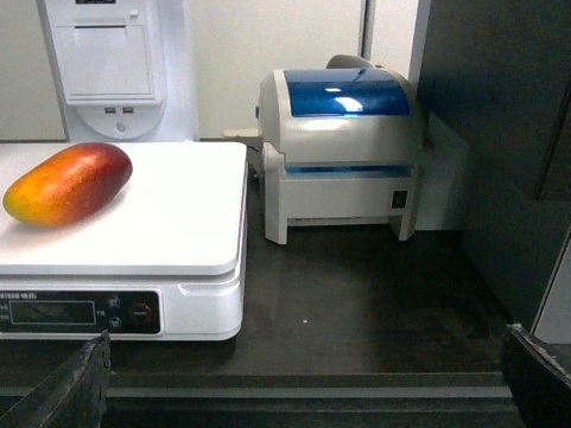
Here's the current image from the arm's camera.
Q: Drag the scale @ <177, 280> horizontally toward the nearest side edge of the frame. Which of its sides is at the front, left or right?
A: left
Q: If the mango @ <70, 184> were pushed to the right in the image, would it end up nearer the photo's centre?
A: yes
